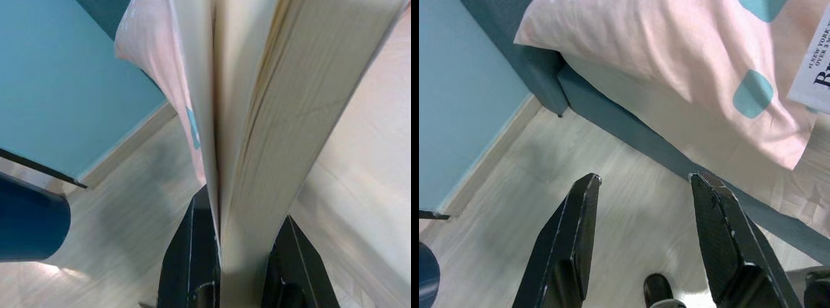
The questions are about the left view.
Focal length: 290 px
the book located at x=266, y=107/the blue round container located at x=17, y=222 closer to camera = The book.
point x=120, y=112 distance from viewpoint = 87.4 cm.
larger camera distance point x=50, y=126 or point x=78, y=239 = Point x=78, y=239.
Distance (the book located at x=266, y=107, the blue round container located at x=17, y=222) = 99.0 cm.
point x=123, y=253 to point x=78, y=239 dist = 19.3 cm.
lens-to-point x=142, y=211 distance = 91.8 cm.
